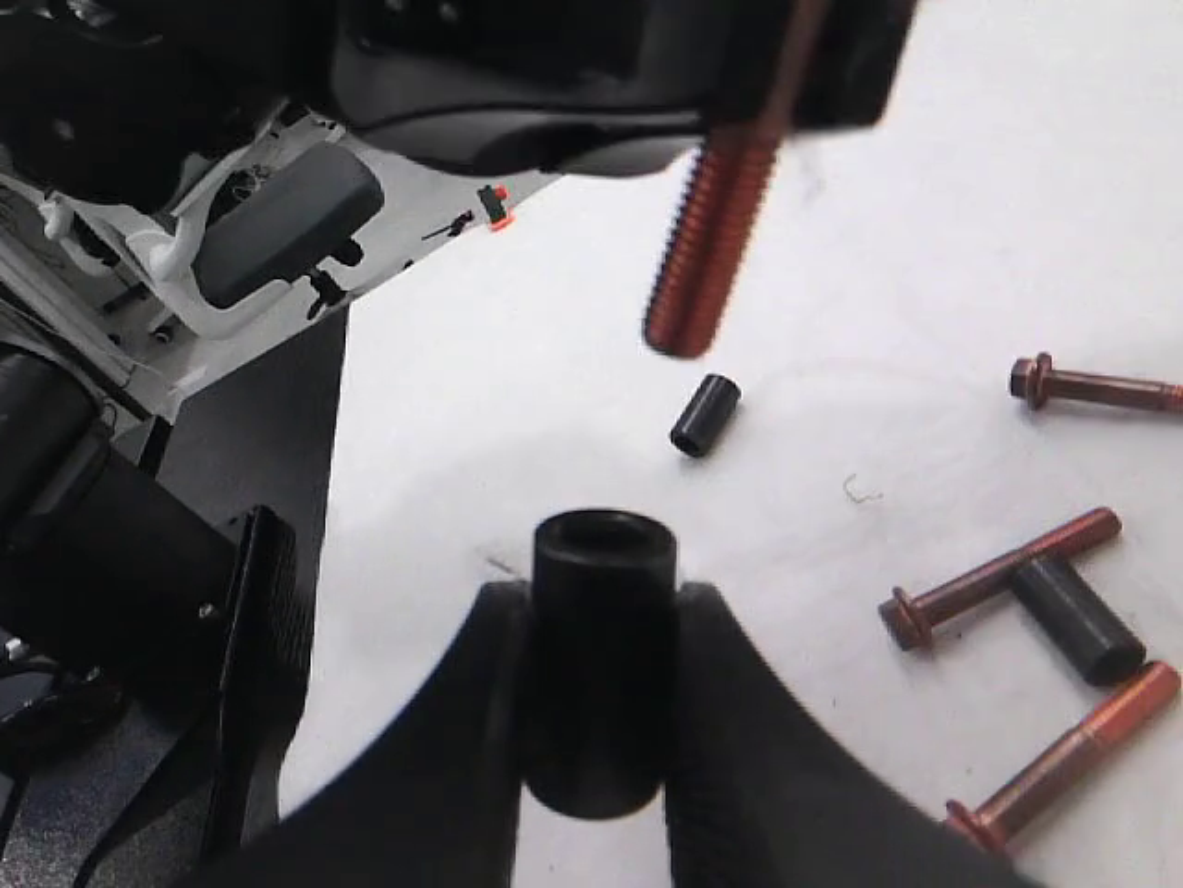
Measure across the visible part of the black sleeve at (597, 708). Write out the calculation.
Actual span ≈ 3.7 cm
Edges: (591, 820), (610, 510)
Apparent span = sqrt((610 - 591)^2 + (820 - 510)^2) = 311 px
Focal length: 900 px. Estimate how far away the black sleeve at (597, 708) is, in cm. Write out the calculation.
Distance = focal length * actual span / apparent span = 900 * 3.7 / 311 = 10.7 cm
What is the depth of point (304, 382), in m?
0.63
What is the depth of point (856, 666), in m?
0.28
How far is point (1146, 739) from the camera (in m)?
0.23
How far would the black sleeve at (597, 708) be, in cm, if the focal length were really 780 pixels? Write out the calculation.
Distance = focal length * actual span / apparent span = 780 * 3.7 / 311 = 9.3 cm
